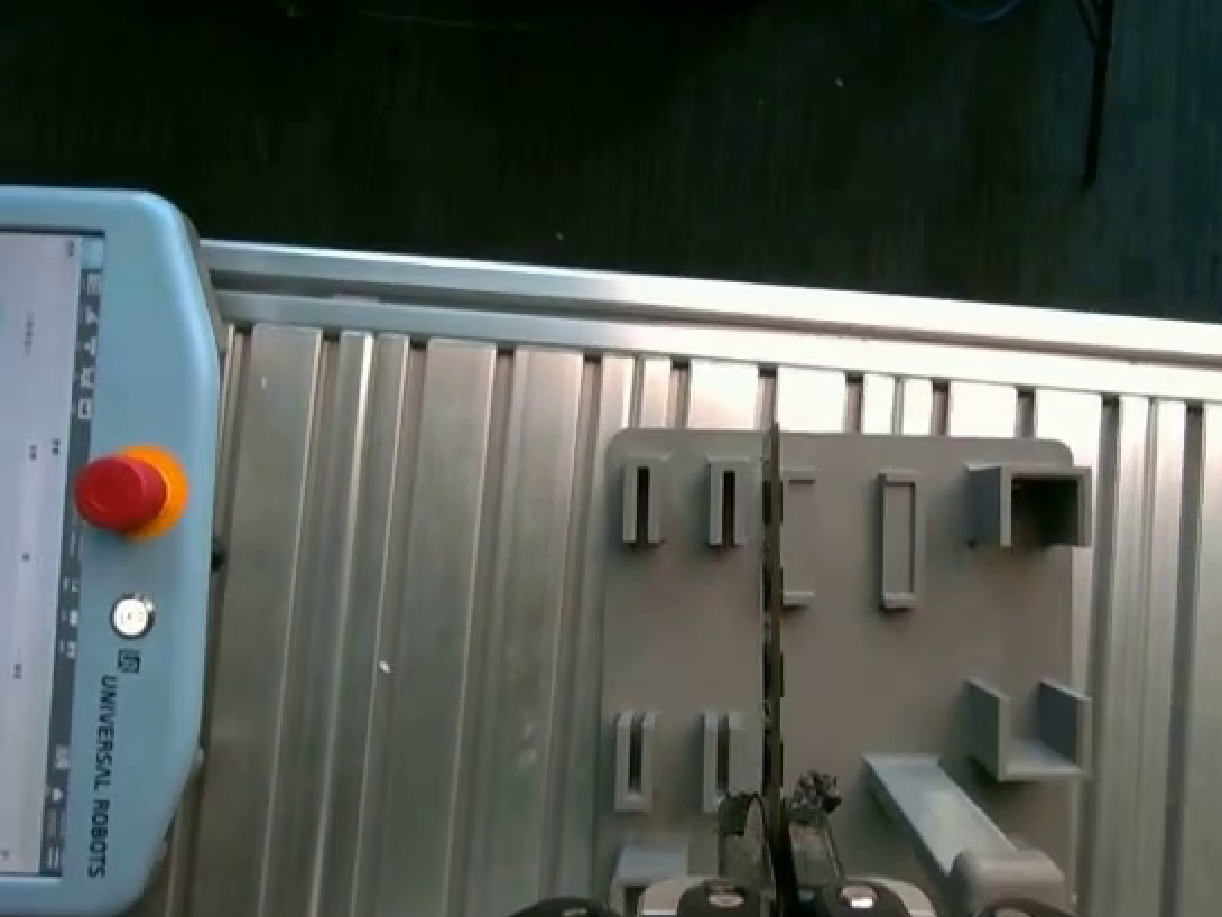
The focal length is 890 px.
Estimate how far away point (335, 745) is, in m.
0.388
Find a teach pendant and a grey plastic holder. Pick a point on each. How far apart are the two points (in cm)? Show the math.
Teach pendant: pixel (90, 559), depth ≈ 34.9 cm
Grey plastic holder: pixel (839, 649), depth ≈ 38.9 cm
Offset in the image plane ≈ 30.5 cm
Depth offset = 38.9 − 34.9 = 4.0 cm
Straight-line distance = √(offset in the image plane² + depth offset²) = √(30.5² + 4.0²) = 30.8 cm
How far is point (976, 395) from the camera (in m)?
0.403
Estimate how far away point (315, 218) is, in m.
1.191
